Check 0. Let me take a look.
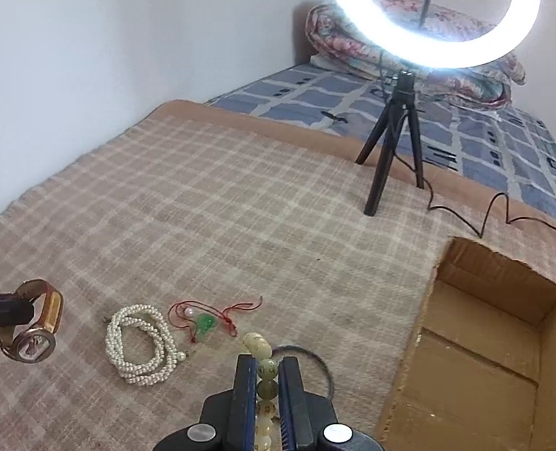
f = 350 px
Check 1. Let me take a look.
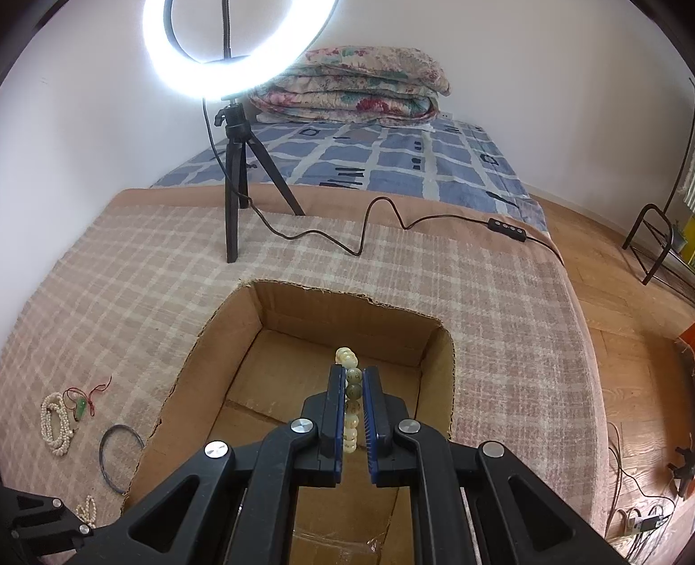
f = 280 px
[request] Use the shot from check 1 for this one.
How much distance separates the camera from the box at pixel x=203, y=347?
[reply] About 0.18 metres.
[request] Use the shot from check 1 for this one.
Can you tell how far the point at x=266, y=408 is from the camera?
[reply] About 0.20 metres.
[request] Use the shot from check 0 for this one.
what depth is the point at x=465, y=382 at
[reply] About 0.27 metres.
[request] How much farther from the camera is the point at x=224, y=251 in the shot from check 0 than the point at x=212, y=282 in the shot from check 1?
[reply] 0.08 metres.
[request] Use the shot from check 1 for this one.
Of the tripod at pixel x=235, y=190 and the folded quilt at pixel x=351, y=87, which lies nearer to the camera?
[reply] The tripod.
